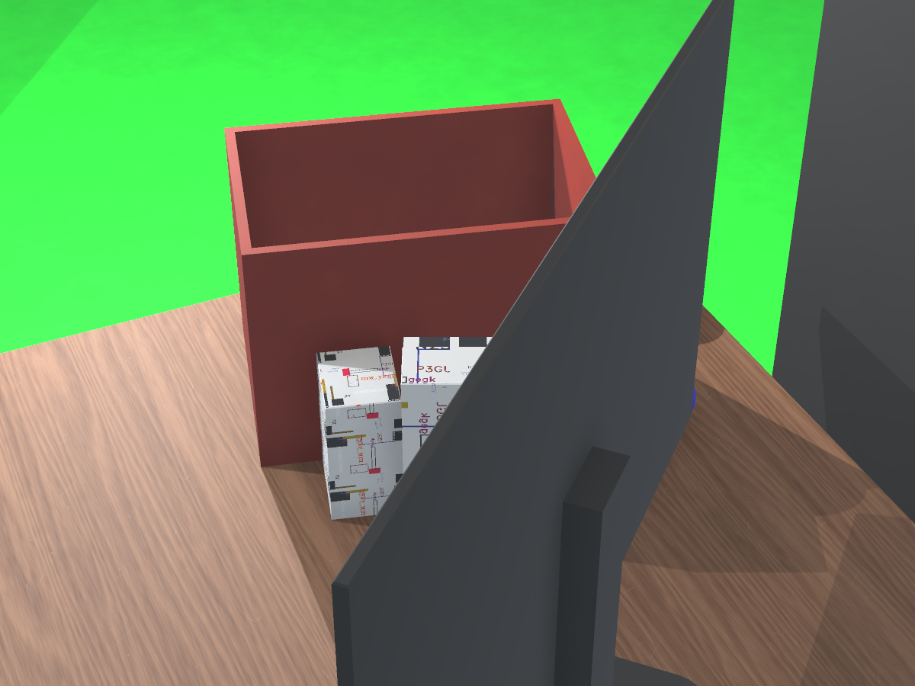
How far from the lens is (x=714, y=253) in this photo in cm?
285.3

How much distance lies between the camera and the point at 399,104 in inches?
128.02

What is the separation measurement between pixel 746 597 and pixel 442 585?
57.5cm

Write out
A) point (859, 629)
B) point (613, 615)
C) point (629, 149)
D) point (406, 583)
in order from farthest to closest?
point (859, 629) > point (613, 615) > point (629, 149) > point (406, 583)

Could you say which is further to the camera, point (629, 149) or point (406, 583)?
point (629, 149)

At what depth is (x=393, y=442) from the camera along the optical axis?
54.72 inches

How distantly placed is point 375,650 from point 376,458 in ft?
2.080

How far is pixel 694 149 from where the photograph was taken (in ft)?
3.826

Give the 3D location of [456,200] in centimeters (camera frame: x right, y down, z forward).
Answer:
(-0.1, -13.0, 158.5)

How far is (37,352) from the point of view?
1.612m

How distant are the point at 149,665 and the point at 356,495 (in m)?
0.222

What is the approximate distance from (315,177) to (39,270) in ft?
4.551

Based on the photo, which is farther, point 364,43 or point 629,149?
point 364,43

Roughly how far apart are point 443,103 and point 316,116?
0.788 feet

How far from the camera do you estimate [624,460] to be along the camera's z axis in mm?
1065

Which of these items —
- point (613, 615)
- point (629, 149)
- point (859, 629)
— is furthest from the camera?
point (859, 629)

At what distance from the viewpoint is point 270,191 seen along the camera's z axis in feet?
5.066

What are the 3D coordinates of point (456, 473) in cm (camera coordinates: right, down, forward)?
(-0.1, 6.2, 81.9)

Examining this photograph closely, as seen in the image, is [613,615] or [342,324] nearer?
[613,615]

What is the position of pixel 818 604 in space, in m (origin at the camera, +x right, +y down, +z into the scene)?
(0.283, 0.205, 1.354)

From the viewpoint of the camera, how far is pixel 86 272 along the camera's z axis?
2.810 meters

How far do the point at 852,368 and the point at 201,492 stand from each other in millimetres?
824

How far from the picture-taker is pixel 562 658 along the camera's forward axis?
1.115m
